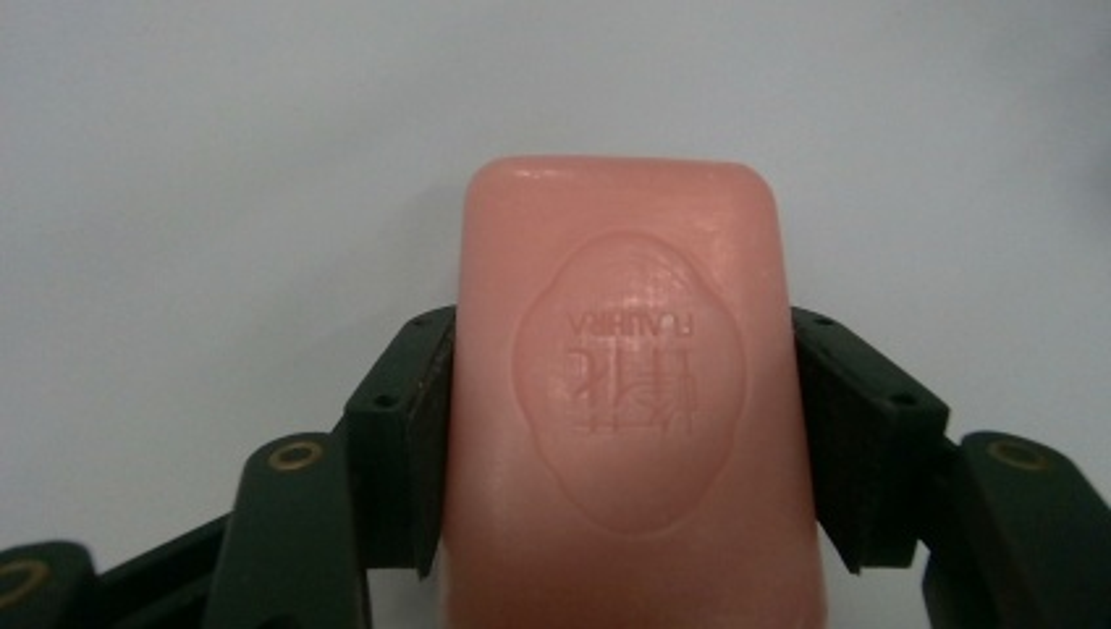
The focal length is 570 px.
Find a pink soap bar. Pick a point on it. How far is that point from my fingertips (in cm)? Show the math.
Where the fingertips would meet: pixel (604, 352), depth ≈ 11.4 cm
Pink soap bar: pixel (630, 509), depth ≈ 7.2 cm
Ahead = object depth − fingertip depth = 7.2 − 11.4 = -4.2 cm
Right of the fingertips ≈ 0.0 cm
Down from the fingertips ≈ 1.7 cm
Total distance = √(ahead² + right² + down²) = √((-4.2)² + 0.0² + 1.7²) = 4.5 cm
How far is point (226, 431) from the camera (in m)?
0.10
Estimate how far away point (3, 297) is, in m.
0.11
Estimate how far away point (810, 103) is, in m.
0.13
